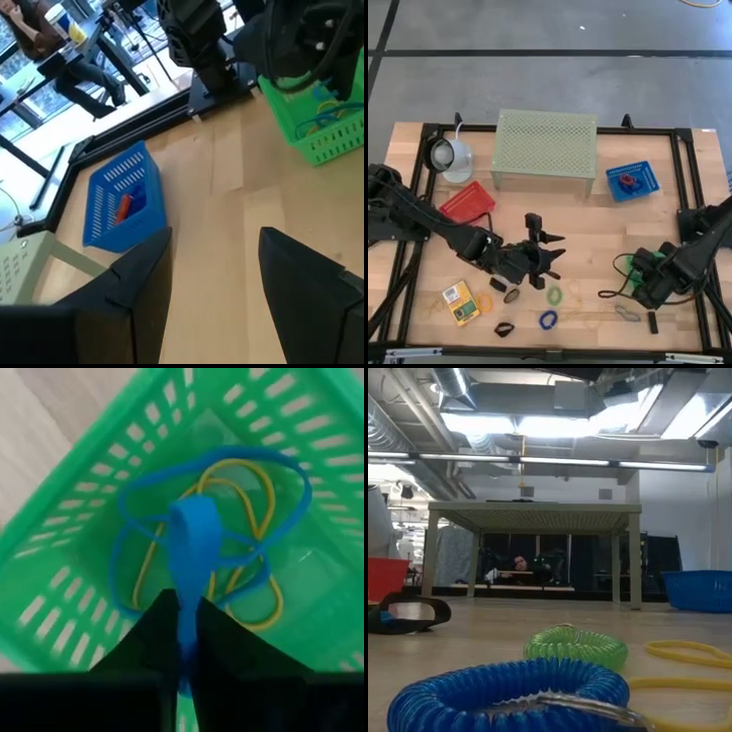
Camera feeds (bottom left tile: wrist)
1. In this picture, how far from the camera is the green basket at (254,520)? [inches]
Approximately 5.4in.
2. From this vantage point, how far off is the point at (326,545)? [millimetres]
The point at (326,545) sits about 143mm away.
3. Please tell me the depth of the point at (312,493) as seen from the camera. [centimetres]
Roughly 12.9cm.
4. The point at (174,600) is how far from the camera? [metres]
Roughly 0.095m from the viewpoint.
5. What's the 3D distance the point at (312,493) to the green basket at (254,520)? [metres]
Close to 0.023m.
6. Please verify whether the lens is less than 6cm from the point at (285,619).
No
